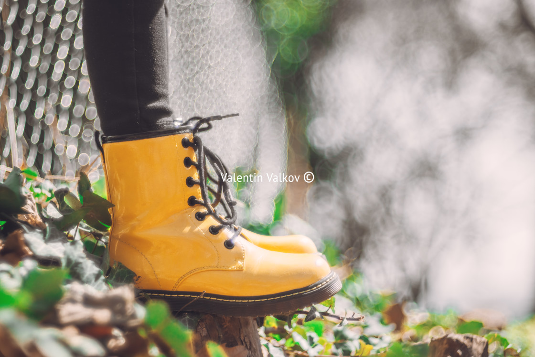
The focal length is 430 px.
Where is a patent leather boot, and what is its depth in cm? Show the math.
Location: (197, 232)
Edge pixels: (102, 148), (293, 310)
Apparent size = sqrt((293 - 102)^2 + (310 - 148)^2) = 250 px
True size: about 31.8 cm
Distance = focal length * true size / apparent size = 430 * 31.8 / 250 = 54.7 cm
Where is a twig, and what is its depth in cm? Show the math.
Location: (333, 316)
Edge pixels: (294, 311), (364, 319)
Apparent size = sqrt((364 - 294)^2 + (319 - 311)^2) = 70 px
True size: about 11.0 cm
Distance = focal length * true size / apparent size = 430 * 11.0 / 70 = 67.6 cm
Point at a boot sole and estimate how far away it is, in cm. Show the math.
Location: (248, 302)
Edge pixels: (141, 299), (341, 288)
Apparent size = sqrt((341 - 141)^2 + (299 - 288)^2) = 200 px
True size: about 25.1 cm
Distance = focal length * true size / apparent size = 430 * 25.1 / 200 = 54.0 cm
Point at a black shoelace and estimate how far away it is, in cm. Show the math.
Location: (218, 181)
Edge pixels: (196, 116), (228, 248)
Apparent size = sqrt((228 - 196)^2 + (248 - 116)^2) = 136 px
True size: about 18.7 cm
Distance = focal length * true size / apparent size = 430 * 18.7 / 136 = 59.1 cm
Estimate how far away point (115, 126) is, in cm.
53.6
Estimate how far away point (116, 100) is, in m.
0.52
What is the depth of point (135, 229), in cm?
54.4
